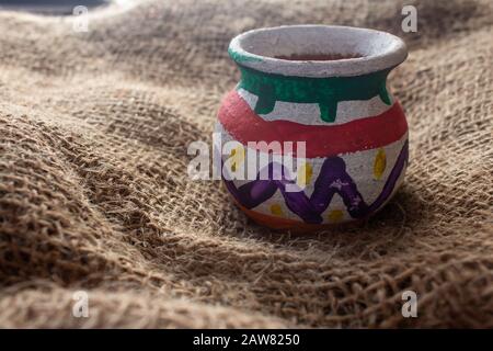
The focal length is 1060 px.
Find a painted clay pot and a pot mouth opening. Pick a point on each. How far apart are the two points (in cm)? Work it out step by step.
Painted clay pot: at (317, 115), depth ≈ 33.8 cm
Pot mouth opening: at (318, 49), depth ≈ 38.0 cm
Gap across the image ≈ 2.6 cm
Depth gap = 38.0 − 33.8 = 4.2 cm
Distance = √(gap across the image² + depth gap²) = √(2.6² + 4.2²) = 4.9 cm
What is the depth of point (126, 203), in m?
0.349
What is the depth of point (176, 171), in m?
0.389
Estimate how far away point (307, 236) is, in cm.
34.8
